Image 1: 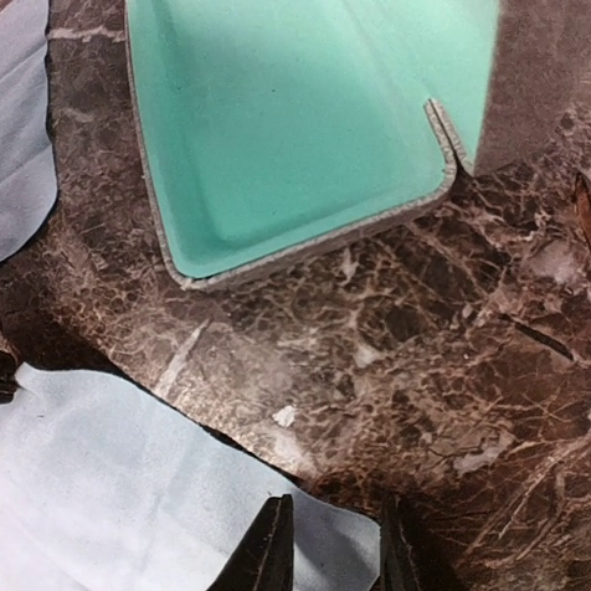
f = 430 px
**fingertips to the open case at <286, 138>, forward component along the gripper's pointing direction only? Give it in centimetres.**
4.8cm.

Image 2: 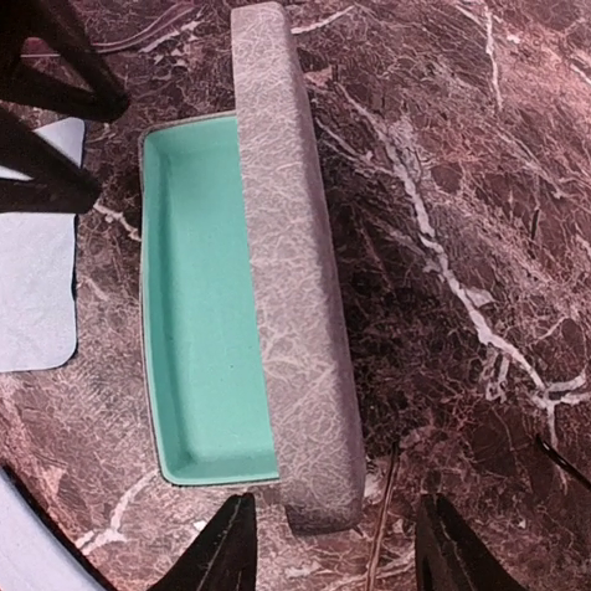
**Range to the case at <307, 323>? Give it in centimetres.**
9.6cm.

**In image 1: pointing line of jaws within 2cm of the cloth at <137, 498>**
No.

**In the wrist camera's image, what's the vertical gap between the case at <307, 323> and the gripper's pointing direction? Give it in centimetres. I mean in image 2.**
Up by 4.1cm.

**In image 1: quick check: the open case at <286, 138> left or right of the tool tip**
Left.

